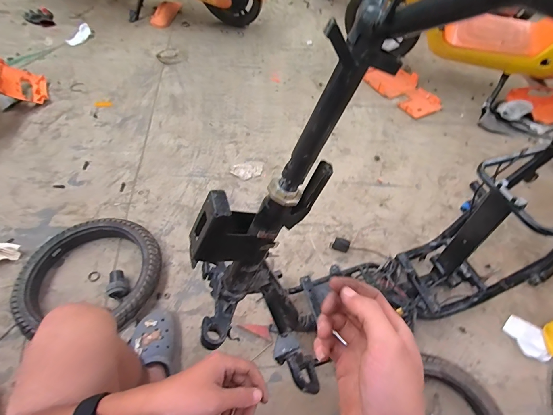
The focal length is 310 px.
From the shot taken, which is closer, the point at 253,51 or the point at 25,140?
the point at 25,140

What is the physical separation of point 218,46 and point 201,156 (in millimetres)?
799

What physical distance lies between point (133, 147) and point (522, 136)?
1628 mm

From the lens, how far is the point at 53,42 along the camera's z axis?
149.9 centimetres

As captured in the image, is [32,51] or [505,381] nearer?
[505,381]

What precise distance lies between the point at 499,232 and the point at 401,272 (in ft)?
1.514

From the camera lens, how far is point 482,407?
703 mm

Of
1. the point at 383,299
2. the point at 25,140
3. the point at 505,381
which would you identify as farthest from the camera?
the point at 25,140

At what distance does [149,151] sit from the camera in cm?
122.4

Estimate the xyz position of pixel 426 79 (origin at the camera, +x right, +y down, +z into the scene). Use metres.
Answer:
(0.796, -0.677, 1.604)

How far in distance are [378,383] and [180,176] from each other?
3.478 ft

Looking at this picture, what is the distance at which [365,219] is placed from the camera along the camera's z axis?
3.499 feet

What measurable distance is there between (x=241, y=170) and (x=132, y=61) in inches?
33.54

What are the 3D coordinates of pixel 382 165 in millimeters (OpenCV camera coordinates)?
(424, -165, 1214)

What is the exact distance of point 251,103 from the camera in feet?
4.679

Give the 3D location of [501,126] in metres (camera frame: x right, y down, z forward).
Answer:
(1.012, -0.362, 1.336)

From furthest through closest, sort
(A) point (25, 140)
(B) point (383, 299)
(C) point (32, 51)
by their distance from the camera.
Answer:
1. (C) point (32, 51)
2. (A) point (25, 140)
3. (B) point (383, 299)

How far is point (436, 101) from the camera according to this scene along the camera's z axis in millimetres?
1453

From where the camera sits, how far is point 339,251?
38.85 inches

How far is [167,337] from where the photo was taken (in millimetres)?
793

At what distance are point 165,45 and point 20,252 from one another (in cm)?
121.4

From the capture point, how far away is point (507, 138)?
131.4 cm

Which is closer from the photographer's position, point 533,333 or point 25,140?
point 533,333
